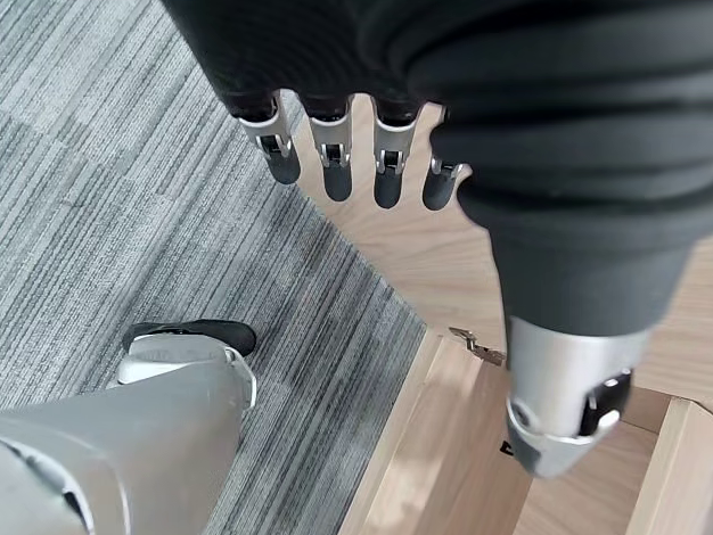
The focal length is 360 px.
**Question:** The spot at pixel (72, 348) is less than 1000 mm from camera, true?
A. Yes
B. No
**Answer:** A. Yes

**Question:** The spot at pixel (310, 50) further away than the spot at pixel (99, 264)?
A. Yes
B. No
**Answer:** B. No

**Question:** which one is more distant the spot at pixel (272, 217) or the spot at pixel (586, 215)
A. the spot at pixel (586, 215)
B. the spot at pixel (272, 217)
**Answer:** B. the spot at pixel (272, 217)

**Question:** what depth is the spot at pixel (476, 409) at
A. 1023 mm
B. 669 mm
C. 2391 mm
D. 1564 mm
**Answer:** B. 669 mm

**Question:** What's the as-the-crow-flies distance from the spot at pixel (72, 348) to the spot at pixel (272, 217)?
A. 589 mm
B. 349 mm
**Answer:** B. 349 mm

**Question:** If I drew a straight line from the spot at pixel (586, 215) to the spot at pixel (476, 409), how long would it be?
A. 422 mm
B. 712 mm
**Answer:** B. 712 mm

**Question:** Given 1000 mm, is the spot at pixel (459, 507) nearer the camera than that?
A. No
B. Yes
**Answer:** B. Yes

